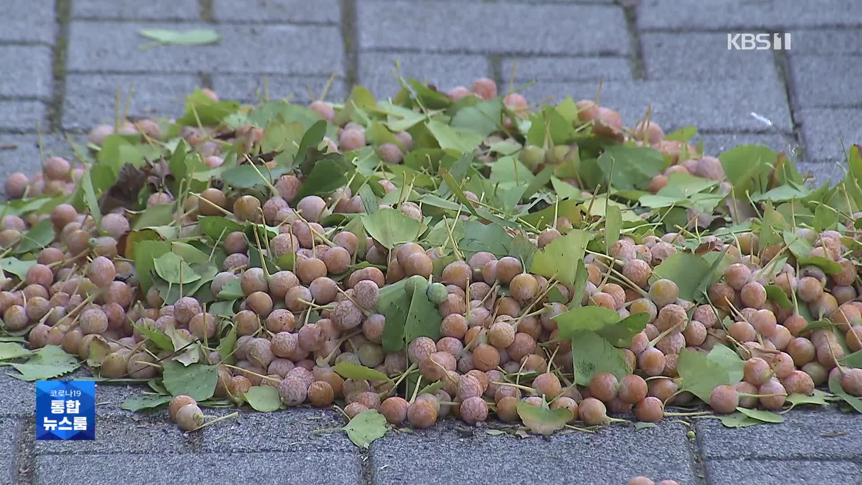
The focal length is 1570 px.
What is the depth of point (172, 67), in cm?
113.1
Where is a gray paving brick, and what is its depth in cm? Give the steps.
Pixel: (212, 57)
Endpoints: (70, 46), (341, 49)
Size in the image = √((341 − 70)² + (49 − 46)²) = 271 px
Real size ≈ 20.0 cm
Distance from the camera = focal length × real size ÷ size in the image = 1570 × 20.0 ÷ 271 = 115.9 cm
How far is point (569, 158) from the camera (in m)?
0.930
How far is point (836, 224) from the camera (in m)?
0.867
